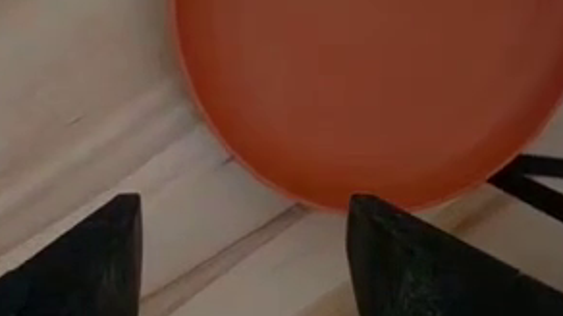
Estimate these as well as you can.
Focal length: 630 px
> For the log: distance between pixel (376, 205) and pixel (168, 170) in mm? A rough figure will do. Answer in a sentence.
I get 183 millimeters.
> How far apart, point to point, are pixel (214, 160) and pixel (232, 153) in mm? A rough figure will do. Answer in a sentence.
My estimate is 35 millimeters.
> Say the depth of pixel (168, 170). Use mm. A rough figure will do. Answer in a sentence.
Its depth is about 277 millimeters.
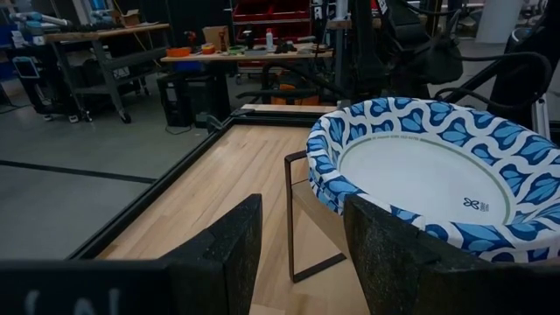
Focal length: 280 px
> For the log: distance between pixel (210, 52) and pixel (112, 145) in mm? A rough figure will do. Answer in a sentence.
I get 1447 millimeters.
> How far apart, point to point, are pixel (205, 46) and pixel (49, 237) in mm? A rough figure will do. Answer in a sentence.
My estimate is 2357 millimeters.
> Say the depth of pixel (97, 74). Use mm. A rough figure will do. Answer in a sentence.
Its depth is about 3532 millimeters.
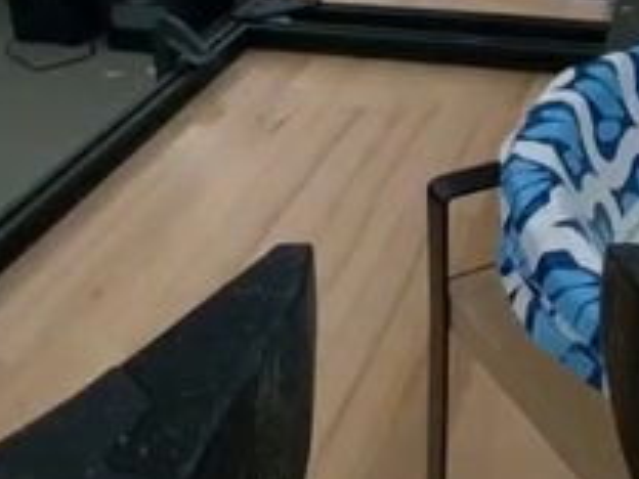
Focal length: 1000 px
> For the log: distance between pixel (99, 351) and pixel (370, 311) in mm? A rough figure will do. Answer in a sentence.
I get 138 millimeters.
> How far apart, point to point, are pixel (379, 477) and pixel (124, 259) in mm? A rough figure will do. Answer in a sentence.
My estimate is 224 millimeters.
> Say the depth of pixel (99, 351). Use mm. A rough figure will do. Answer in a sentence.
Its depth is about 519 millimeters.
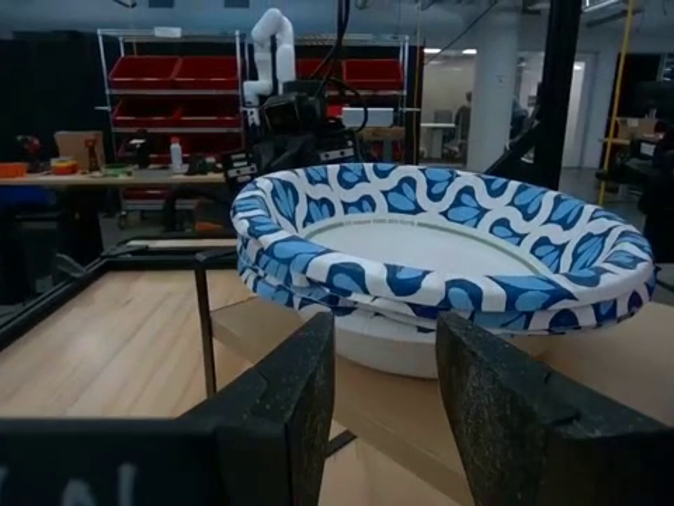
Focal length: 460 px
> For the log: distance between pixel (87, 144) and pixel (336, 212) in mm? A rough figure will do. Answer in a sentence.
I get 3403 millimeters.
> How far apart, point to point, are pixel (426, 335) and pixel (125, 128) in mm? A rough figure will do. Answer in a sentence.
My estimate is 3931 millimeters.
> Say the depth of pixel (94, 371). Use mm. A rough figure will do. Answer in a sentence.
Its depth is about 466 millimeters.
